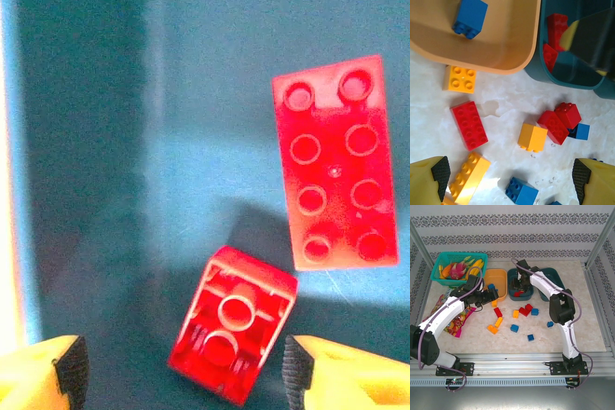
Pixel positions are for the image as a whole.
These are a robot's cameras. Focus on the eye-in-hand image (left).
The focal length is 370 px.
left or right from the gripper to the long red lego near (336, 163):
right
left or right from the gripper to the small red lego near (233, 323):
right
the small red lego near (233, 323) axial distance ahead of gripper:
3 cm
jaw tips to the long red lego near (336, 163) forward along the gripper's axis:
4 cm
